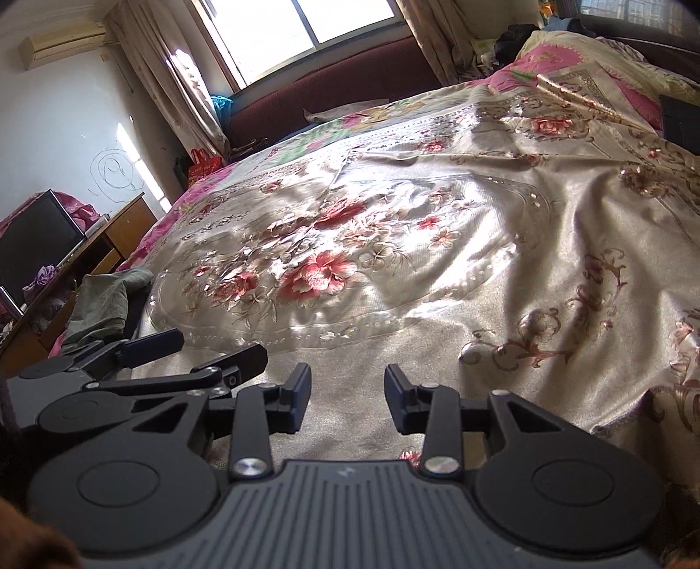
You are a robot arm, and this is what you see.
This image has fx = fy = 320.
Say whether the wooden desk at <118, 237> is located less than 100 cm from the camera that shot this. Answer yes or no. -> No.
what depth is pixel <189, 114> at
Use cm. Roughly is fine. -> 199 cm.
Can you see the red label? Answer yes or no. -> No.
